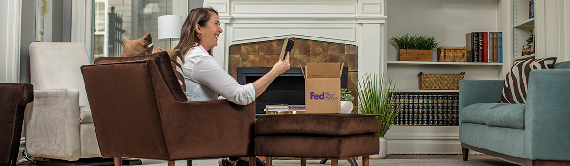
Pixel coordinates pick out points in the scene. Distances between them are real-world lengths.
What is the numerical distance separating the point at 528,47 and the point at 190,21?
3218 mm

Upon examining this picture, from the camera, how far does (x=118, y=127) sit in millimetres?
1416

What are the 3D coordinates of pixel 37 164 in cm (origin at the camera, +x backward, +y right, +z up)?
(-255, -162, -53)

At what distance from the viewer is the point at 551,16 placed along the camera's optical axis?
10.2 ft

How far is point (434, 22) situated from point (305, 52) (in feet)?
4.67

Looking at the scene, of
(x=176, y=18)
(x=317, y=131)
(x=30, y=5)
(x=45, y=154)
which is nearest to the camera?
(x=317, y=131)

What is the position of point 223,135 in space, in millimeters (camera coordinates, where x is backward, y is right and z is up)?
(-1446, -226, -194)

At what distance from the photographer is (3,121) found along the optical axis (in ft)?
6.53

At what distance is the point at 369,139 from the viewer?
1582mm

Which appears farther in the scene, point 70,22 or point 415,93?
point 415,93

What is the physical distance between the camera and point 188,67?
1.51 m

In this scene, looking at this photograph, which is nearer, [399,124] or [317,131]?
[317,131]

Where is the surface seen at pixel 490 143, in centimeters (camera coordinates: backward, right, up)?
(-239, 126, -37)

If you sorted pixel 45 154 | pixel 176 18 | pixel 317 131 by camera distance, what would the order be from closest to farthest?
1. pixel 317 131
2. pixel 45 154
3. pixel 176 18

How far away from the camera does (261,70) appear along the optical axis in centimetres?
360

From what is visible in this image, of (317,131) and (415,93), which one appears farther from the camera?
(415,93)

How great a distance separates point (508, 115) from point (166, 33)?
104 inches

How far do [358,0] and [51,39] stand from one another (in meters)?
2.58

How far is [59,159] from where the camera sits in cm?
260

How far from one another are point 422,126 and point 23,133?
3263 mm

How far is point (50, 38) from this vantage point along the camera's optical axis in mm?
3002

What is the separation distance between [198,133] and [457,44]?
3344 millimetres

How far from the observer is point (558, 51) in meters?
3.01
